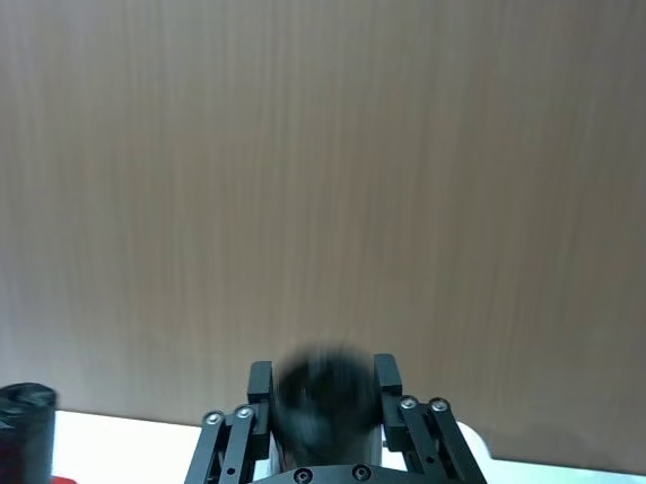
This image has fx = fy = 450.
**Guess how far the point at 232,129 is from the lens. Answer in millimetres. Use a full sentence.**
Measured from the camera, the point at 232,129 is 417 mm away.

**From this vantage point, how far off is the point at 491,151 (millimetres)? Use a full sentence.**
The distance between the camera and the point at 491,151 comes out to 399 mm.

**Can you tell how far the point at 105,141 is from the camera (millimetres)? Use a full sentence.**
In this image, the depth of the point at 105,141 is roughly 433 mm.

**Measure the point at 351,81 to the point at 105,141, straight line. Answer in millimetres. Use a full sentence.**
The 3D distance between the point at 351,81 and the point at 105,141 comes to 248 mm.

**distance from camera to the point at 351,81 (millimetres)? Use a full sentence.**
Along the camera's viewing axis, the point at 351,81 is 391 mm out.

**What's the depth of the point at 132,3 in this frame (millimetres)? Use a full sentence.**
The scene depth at the point at 132,3 is 391 mm.

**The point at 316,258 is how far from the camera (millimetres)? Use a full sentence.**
The distance from the camera to the point at 316,258 is 449 mm.

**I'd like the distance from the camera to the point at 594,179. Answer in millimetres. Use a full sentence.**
The distance from the camera to the point at 594,179 is 400 mm.

